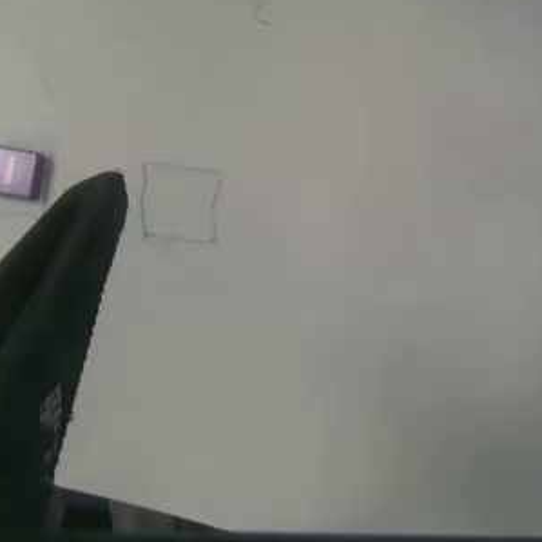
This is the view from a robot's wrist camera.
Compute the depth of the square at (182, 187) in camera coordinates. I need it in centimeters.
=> 38.5 cm.
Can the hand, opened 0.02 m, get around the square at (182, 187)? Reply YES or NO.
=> NO.
